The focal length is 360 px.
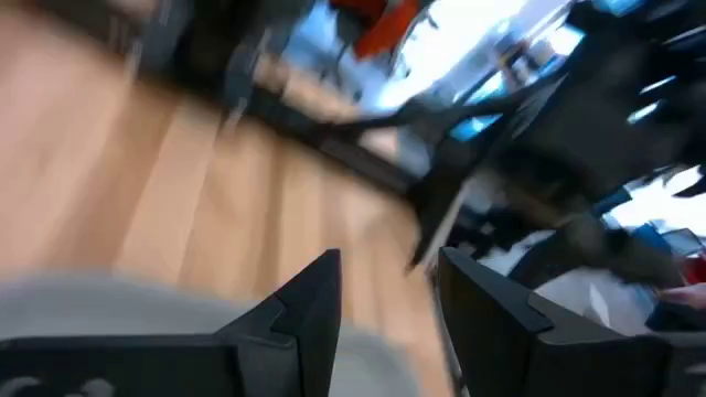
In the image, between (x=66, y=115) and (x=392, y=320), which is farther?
(x=392, y=320)

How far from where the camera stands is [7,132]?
0.250 meters

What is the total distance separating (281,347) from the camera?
51 mm

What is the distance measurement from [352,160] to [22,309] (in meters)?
0.378

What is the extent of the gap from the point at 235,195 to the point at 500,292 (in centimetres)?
31.7

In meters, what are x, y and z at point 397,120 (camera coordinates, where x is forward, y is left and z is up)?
(0.450, -0.052, 0.103)

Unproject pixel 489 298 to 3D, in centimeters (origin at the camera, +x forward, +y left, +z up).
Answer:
(7.3, -2.7, -2.0)

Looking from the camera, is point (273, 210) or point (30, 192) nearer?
point (30, 192)

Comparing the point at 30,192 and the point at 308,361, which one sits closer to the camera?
the point at 308,361

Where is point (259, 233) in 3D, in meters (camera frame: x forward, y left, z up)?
(0.347, 0.094, -0.030)

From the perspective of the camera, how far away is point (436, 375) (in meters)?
0.400

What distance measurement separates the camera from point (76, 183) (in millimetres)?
261

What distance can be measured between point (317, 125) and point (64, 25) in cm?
26.4

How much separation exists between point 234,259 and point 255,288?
0.031 m

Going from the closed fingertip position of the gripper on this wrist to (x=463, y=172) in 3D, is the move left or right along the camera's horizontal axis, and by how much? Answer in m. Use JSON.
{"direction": "right", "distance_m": 0.058}

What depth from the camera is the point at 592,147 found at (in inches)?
7.67

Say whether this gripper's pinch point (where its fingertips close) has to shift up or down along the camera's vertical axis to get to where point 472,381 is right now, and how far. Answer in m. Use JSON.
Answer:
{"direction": "down", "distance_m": 0.022}

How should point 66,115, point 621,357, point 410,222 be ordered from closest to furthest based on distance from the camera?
point 621,357 → point 66,115 → point 410,222

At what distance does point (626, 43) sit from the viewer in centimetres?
20.5

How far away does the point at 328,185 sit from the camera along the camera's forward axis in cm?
46.0

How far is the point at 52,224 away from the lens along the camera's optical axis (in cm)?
23.7

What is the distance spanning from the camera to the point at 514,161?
0.213 metres

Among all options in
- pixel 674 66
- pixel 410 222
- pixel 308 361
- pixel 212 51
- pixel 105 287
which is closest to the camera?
pixel 308 361

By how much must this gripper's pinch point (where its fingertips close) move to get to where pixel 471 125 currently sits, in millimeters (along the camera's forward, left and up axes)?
(126, -66, 70)

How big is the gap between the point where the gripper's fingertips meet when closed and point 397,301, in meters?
0.335

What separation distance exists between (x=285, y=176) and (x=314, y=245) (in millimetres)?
90
